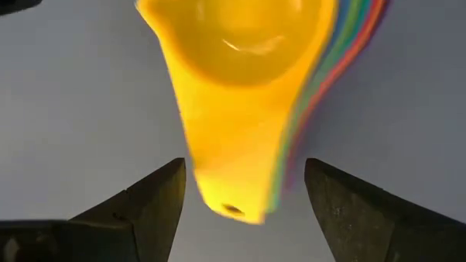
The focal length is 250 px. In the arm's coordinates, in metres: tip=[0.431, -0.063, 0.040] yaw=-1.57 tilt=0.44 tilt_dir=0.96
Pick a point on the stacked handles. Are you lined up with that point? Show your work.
Stacked handles: at (237, 169)
Spot straight below the gripper: (252, 163)
Offset right in the image ≈ -0.007 m
Offset up in the image ≈ -0.003 m
Image right, in the arm's axes = (cos(yaw), sin(yaw)) = (cos(-1.57), sin(-1.57)) = (0.001, -1.000)
Image up, in the arm's axes = (-sin(yaw), cos(yaw)) = (1.000, 0.001)
Move = offset right * image right + offset up * image up = -0.007 * (0.001, -1.000) + (-0.003) * (1.000, 0.001) = (-0.003, 0.007) m
Target = tip + move = (0.431, -0.063) + (-0.003, 0.007) = (0.428, -0.056) m
Length of the move = sqrt((-0.003)^2 + 0.007^2) = 0.008 m
Lined up (within 0.02 m)? 0.008 < 0.02, so yes
